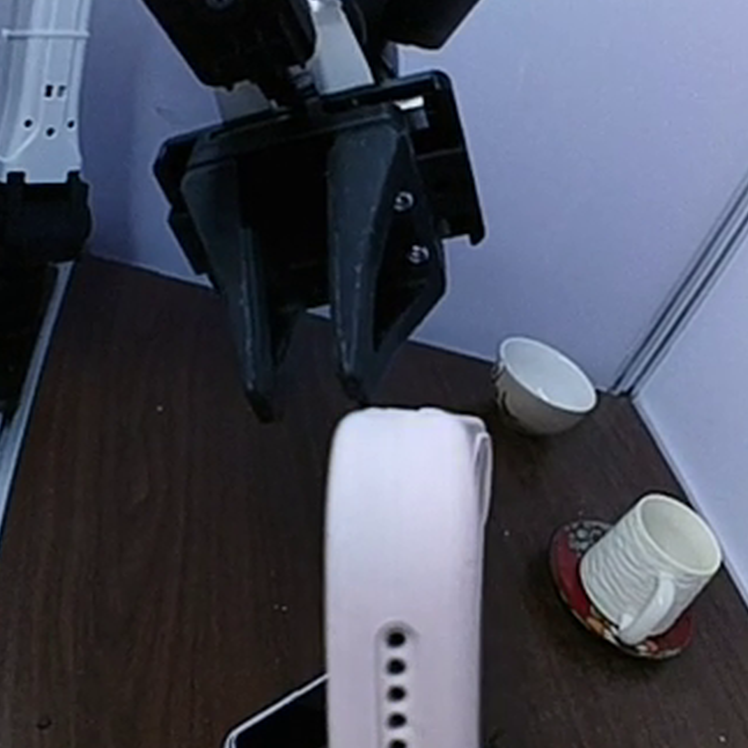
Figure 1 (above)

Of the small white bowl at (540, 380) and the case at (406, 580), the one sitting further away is the small white bowl.
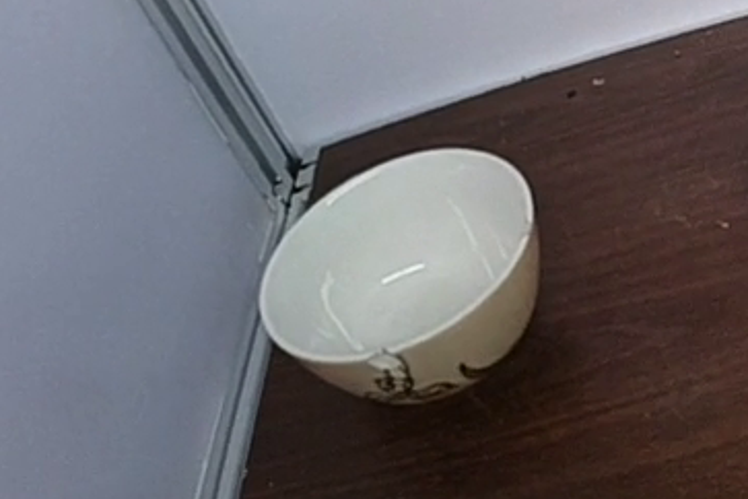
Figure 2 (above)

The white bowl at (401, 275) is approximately 11.5cm in width.
